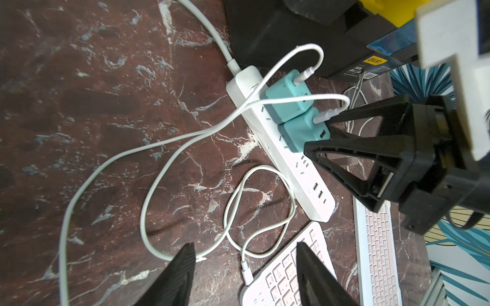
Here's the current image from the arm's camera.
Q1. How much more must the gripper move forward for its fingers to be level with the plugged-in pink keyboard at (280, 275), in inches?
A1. 2.5 inches

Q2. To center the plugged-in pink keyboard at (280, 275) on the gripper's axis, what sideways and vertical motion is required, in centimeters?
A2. right by 4.6 centimeters and down by 13.7 centimeters

